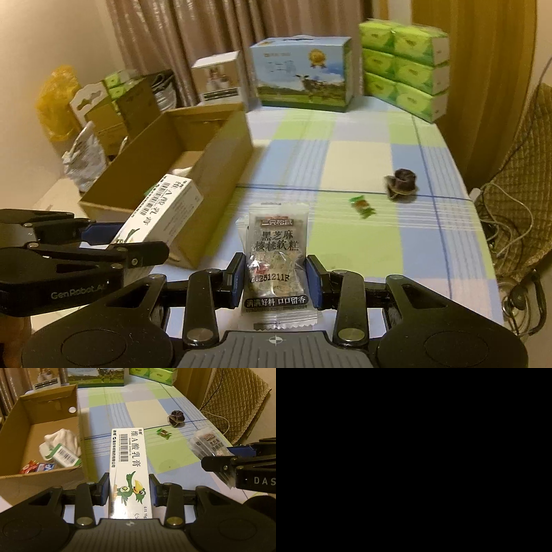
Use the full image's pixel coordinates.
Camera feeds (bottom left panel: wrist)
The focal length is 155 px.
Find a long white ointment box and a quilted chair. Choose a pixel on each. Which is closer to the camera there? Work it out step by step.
Long white ointment box: pixel (128, 460), depth ≈ 15.4 cm
Quilted chair: pixel (235, 399), depth ≈ 78.0 cm
Depths: 15.4 < 78.0
Closer to the camera: long white ointment box
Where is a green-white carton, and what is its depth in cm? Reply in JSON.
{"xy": [65, 456], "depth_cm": 26.2}
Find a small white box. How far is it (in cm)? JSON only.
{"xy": [43, 372], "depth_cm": 54.6}
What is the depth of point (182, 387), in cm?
100.6
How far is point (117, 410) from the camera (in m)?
0.586
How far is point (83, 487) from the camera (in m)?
0.094
